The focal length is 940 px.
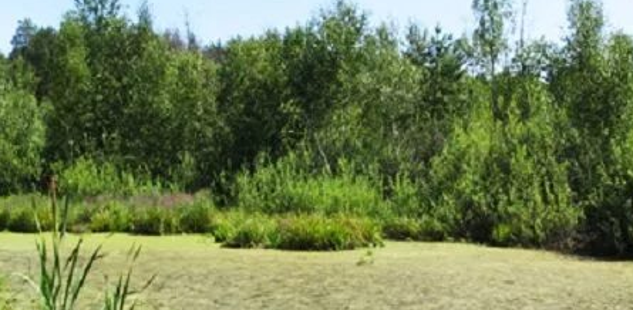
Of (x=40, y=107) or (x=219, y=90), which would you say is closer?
(x=219, y=90)

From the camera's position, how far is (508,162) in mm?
14451

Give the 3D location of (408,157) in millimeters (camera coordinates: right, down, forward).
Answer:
(1652, 62, 18096)

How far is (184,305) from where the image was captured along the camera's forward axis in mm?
7030

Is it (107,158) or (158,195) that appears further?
(107,158)

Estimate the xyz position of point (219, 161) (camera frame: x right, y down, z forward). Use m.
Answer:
(-2.11, 0.13, 20.53)

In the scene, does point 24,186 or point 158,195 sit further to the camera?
point 24,186

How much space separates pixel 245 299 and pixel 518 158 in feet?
24.8

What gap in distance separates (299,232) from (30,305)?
5338mm

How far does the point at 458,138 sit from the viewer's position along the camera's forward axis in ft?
50.4

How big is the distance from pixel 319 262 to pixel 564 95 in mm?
10047

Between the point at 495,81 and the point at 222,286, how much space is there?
14.5 meters

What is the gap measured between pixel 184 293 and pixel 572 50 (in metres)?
13.3

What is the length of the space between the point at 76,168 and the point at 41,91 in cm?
3098

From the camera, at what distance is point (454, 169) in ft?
49.0

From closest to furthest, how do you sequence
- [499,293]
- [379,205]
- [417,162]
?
[499,293], [379,205], [417,162]

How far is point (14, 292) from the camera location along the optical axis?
7568 mm

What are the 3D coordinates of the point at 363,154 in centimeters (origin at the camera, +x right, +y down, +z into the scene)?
(83, 0, 1812)

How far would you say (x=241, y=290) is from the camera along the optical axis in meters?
7.86

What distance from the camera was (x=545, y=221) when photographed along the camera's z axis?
41.5 feet

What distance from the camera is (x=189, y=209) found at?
563 inches

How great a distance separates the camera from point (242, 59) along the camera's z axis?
20821 millimetres

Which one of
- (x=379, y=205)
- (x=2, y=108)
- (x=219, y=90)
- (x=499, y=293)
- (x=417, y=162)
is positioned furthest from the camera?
(x=2, y=108)
